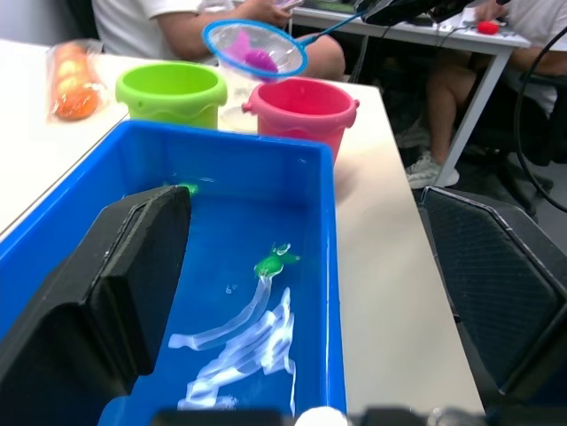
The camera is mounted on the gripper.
the spot at pixel (x=542, y=384) / the spot at pixel (x=136, y=330) distance (meters): 0.073
the spot at pixel (x=136, y=330) z distance from camera (meters): 0.063
distance camera to the spot at pixel (x=309, y=195) (meters): 0.322
